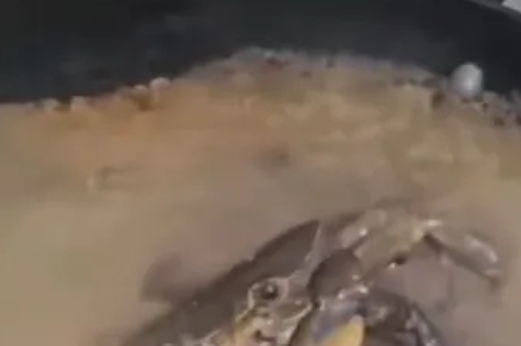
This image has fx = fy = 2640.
The estimated depth of the crab at (280, 331) from the camera is 0.843 m.
From the crab at (280, 331) to the crab leg at (398, 244) it is 0.067 m.
